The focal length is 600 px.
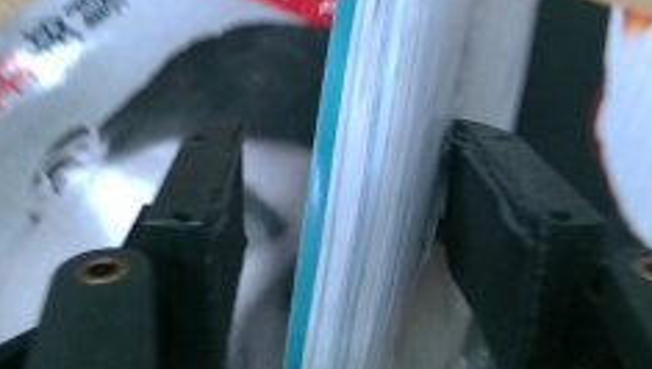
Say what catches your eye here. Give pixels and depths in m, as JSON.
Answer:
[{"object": "upright book", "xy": [403, 76], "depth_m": 0.081}, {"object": "upright magazine", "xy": [389, 115], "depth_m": 0.081}]

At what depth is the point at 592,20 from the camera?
19.4 centimetres

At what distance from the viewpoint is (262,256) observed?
0.143m

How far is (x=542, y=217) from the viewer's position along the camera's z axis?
7.3 cm

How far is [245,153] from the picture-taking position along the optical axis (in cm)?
15.9

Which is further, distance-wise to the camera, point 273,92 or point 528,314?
point 273,92

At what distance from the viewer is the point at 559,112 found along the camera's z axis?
175 millimetres

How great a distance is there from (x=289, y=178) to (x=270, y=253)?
2.1 cm

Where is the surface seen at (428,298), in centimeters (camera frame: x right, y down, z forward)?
(1.8, 2.0, 10.8)

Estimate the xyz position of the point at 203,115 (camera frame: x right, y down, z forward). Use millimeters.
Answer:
(-34, -20, 167)

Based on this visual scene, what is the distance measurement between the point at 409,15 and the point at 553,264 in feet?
0.119

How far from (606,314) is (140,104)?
0.449 ft

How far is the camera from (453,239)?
0.098m

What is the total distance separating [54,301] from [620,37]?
185 mm

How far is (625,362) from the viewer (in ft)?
0.209

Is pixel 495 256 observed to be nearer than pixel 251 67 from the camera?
Yes

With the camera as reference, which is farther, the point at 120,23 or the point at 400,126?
the point at 120,23

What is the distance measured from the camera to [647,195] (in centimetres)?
16.0
